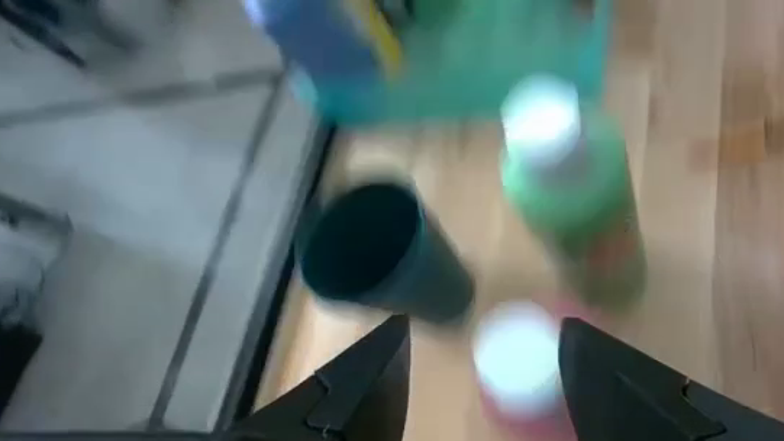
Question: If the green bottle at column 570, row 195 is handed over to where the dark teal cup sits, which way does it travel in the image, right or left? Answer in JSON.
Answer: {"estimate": "left"}

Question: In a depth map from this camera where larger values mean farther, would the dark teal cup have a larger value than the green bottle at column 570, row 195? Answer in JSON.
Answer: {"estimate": "yes"}

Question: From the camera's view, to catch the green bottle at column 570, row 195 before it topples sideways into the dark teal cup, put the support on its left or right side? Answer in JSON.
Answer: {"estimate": "left"}

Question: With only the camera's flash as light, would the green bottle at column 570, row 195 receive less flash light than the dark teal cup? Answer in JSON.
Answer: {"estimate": "no"}

